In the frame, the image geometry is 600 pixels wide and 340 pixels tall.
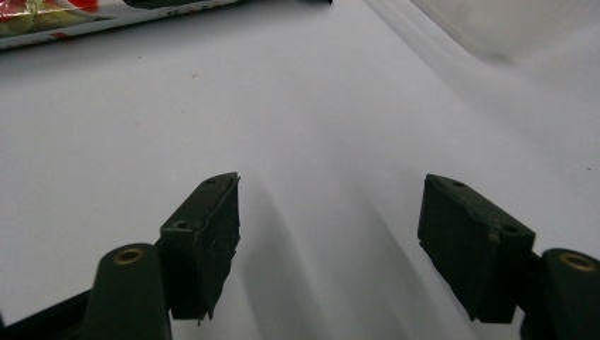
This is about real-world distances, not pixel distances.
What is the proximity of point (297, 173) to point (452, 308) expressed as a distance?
0.075 m

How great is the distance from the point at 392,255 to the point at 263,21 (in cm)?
14.7

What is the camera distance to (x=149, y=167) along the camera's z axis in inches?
5.17

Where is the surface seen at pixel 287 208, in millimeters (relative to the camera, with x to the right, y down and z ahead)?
(-5, 16, 123)

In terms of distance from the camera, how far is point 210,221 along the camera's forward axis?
0.071 metres

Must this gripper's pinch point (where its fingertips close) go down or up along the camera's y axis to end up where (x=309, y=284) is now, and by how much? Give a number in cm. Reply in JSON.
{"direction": "down", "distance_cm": 3.4}

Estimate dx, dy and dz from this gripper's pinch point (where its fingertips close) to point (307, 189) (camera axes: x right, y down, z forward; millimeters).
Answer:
(-5, 1, 16)

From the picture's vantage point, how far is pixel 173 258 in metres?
0.066

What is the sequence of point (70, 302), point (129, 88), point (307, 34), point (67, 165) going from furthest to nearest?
1. point (307, 34)
2. point (129, 88)
3. point (67, 165)
4. point (70, 302)

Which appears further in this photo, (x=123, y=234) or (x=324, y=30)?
(x=324, y=30)

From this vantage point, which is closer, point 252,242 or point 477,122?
point 252,242

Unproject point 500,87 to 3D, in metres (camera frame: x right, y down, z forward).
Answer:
(0.105, -0.043, 0.160)

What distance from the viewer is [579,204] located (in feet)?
0.418

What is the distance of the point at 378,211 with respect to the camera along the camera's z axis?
0.406 ft

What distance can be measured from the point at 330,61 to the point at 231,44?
0.056 m

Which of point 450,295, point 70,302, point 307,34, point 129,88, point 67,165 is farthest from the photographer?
point 307,34

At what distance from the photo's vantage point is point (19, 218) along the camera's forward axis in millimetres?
119

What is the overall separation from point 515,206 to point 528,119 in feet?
0.168

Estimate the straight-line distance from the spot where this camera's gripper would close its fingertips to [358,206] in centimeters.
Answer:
2.1

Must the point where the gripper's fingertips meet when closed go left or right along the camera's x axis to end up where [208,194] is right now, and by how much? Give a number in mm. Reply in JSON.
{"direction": "left", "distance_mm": 33}

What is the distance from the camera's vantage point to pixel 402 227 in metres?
0.121

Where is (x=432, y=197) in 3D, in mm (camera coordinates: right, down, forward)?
(37, 8, 86)

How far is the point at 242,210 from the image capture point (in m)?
0.123

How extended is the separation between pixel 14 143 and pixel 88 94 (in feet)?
0.122

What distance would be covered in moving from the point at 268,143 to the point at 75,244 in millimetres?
84

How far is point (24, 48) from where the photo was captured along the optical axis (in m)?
0.166

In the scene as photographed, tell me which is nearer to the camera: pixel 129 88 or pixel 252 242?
pixel 252 242
